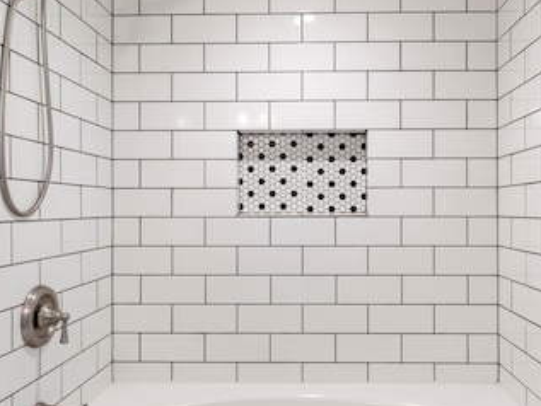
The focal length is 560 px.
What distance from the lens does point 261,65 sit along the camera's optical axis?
79.3 inches

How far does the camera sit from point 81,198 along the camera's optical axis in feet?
5.94

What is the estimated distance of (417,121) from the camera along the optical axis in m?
1.97

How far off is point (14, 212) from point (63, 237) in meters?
0.32

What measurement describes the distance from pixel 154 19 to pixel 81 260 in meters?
0.90

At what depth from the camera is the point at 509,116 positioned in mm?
1812

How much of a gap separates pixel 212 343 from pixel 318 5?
4.15 feet

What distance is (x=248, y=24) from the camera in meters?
2.02

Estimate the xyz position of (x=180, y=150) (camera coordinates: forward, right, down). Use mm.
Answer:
(2054, -321, -187)

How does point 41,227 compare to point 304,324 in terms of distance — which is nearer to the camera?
point 41,227

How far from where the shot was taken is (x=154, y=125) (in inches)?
81.3

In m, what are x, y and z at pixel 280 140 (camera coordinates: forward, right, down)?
(2.08, 0.04, -0.23)

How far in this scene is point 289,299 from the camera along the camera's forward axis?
2.01 m

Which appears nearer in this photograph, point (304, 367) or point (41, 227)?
point (41, 227)

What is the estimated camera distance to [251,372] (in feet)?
6.64

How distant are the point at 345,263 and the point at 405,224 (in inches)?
10.1

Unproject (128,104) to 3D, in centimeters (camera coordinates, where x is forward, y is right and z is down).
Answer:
(208, -51, -35)

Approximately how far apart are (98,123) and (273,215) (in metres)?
0.67

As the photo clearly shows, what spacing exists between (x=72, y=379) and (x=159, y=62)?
111cm

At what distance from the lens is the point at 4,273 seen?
137 centimetres

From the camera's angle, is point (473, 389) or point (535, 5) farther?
point (473, 389)
